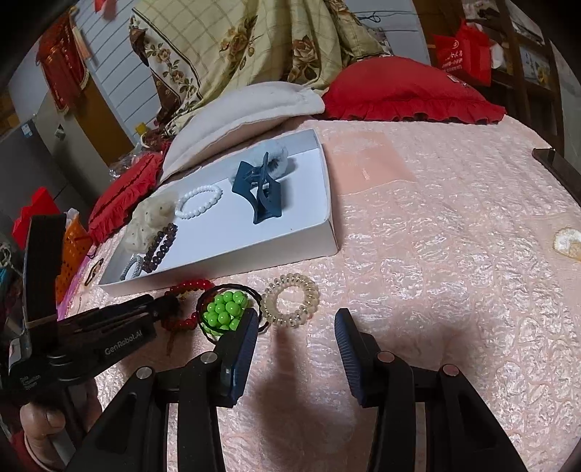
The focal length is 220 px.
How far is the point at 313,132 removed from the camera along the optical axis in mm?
277

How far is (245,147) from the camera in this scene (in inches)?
16.41

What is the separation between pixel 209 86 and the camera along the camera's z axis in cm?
72.1

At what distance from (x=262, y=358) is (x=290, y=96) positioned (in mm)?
424

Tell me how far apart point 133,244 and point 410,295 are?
1.172 ft

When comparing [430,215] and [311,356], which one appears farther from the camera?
[430,215]

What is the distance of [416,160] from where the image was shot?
0.206 metres

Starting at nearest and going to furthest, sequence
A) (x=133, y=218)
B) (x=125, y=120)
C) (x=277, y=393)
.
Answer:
1. (x=277, y=393)
2. (x=133, y=218)
3. (x=125, y=120)

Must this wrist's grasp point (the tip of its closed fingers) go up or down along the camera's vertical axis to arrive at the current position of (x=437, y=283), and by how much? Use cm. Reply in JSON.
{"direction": "up", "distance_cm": 2.0}

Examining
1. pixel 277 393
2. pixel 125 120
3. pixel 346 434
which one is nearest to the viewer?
pixel 346 434

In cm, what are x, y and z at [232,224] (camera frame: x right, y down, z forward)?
(-6.7, -3.7, 24.0)

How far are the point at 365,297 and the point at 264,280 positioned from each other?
8.0cm

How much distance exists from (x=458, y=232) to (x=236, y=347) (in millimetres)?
168

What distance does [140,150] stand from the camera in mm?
815

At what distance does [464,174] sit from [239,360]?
0.253m

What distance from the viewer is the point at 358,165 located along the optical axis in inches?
9.01

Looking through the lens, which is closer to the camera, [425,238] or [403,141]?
[425,238]

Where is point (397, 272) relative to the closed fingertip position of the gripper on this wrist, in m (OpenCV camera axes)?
(0.070, -0.027, 0.010)

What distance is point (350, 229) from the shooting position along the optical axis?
17.7 cm

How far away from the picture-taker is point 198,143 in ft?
1.311

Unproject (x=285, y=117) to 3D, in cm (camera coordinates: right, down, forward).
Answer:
(-1.2, -26.1, 35.5)

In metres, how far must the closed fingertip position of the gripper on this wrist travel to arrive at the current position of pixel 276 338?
0.024

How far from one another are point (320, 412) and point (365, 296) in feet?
0.254

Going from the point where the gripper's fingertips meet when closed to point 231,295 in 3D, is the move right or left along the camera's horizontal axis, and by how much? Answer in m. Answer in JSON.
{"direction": "left", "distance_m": 0.049}

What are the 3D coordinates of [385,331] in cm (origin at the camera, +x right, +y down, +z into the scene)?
(5.5, 4.3, 11.9)

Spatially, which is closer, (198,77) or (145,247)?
(145,247)

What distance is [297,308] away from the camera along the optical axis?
0.150 m
